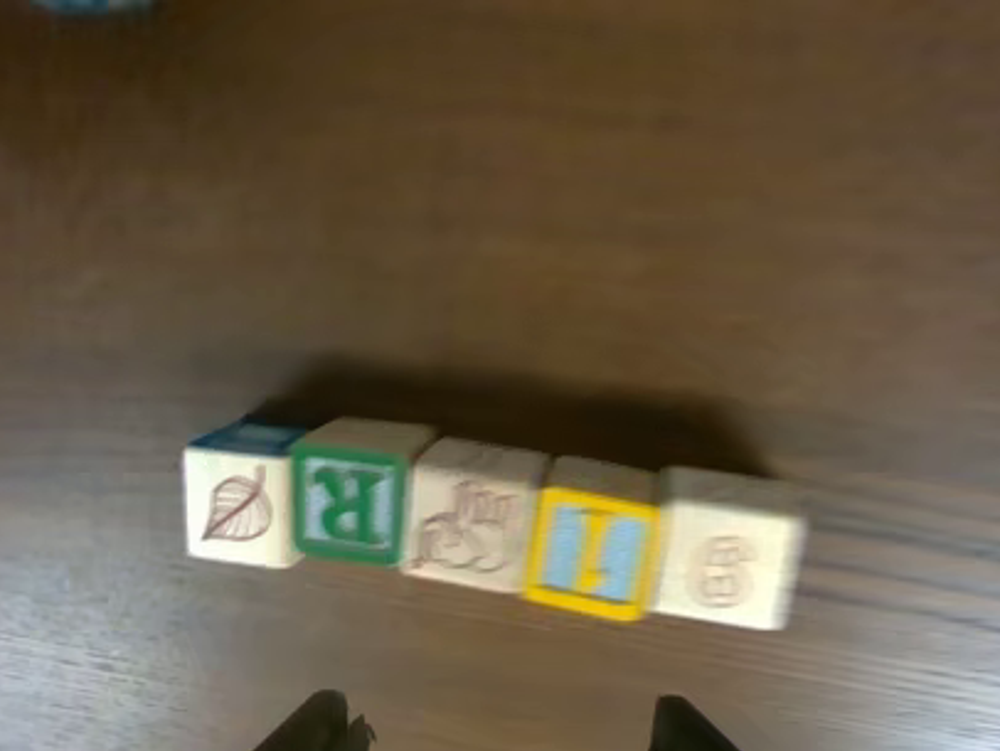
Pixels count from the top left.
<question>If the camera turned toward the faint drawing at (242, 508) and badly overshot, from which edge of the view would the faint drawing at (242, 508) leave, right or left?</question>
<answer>right</answer>
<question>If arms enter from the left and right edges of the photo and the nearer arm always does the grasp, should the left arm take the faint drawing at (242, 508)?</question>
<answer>yes</answer>
